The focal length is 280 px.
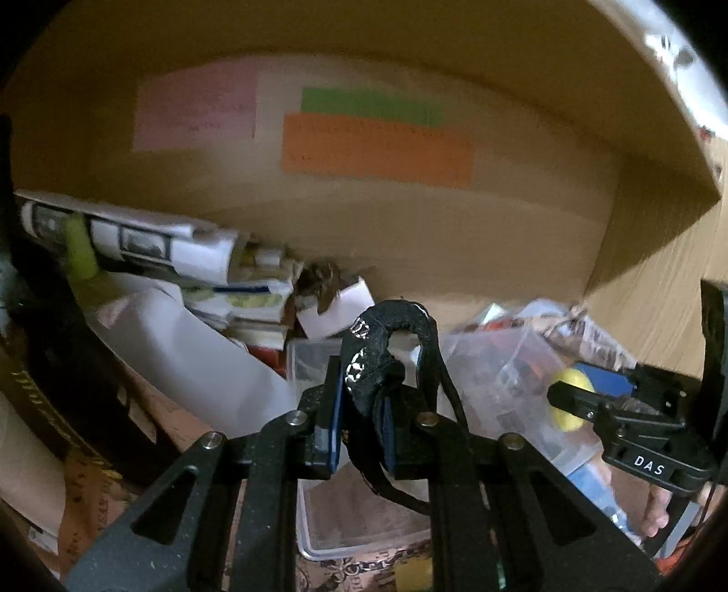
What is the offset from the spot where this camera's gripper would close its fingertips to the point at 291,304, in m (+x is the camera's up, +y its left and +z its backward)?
(0.026, 0.060, -0.099)

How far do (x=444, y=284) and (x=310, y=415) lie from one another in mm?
306

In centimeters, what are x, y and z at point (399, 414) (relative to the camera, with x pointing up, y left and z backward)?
(-3.8, -1.1, -8.3)

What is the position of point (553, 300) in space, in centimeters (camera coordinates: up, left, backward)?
(-1.1, -33.3, -41.0)

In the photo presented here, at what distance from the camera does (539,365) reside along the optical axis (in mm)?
252

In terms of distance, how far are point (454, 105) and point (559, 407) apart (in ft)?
0.970

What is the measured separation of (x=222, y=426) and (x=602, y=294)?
1.899 ft

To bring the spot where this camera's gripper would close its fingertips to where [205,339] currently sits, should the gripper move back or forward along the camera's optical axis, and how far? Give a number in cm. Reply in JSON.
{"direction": "forward", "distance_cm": 4.5}

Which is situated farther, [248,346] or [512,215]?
[512,215]

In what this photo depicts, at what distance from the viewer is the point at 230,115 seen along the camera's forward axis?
0.690 ft

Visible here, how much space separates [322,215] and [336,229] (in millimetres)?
22

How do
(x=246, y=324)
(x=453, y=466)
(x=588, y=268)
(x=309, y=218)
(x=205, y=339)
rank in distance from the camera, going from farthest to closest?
(x=588, y=268)
(x=309, y=218)
(x=246, y=324)
(x=205, y=339)
(x=453, y=466)

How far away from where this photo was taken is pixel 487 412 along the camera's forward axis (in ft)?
0.855

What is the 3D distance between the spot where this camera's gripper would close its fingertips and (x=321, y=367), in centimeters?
13.2

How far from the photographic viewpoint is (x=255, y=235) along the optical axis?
0.282 m

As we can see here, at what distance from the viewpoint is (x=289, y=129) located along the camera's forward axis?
23.2cm

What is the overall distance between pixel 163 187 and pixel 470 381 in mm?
410

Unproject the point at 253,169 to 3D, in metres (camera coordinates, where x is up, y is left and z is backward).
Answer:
(0.125, 0.111, -0.245)

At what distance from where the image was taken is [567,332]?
0.423 metres

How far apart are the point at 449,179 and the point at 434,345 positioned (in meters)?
0.234

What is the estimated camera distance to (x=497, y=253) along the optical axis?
13.56 inches

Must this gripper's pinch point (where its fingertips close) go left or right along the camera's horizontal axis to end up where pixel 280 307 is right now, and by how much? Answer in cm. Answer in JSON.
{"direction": "left", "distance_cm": 6.1}

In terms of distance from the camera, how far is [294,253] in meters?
0.301

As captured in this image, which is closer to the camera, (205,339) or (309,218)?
(205,339)

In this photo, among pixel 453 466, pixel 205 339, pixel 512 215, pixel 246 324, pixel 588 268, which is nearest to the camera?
pixel 453 466

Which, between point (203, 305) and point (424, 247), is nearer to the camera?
point (203, 305)

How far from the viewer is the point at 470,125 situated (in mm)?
251
